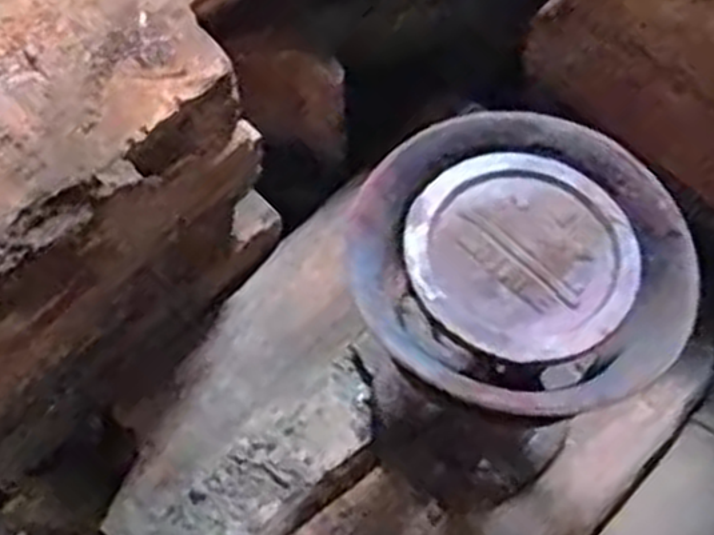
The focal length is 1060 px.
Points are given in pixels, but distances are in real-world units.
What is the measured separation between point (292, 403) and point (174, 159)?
16.4cm

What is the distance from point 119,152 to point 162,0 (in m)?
0.072

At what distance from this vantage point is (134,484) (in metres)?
0.519

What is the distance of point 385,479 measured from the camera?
0.524 metres

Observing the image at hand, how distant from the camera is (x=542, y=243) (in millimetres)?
416

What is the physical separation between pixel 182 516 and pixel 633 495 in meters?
0.212

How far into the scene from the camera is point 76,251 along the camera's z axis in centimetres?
40.8

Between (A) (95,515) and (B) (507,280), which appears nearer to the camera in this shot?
(B) (507,280)

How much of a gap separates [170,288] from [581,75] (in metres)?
0.241

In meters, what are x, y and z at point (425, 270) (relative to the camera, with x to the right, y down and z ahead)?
(0.025, 0.001, 0.402)

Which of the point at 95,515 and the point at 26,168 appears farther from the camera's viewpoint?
the point at 95,515

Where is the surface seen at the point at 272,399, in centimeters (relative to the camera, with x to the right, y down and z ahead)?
(-4.2, 6.6, 53.7)

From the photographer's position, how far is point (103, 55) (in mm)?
418

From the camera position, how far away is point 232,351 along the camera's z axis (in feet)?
1.770

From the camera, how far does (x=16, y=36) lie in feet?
1.373

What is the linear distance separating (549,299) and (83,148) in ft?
0.608

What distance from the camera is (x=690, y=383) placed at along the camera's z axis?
517 millimetres

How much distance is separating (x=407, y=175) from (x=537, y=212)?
0.178 feet

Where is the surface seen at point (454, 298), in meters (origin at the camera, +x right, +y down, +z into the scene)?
(0.036, 0.011, 0.400)

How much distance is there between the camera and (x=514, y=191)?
427 mm
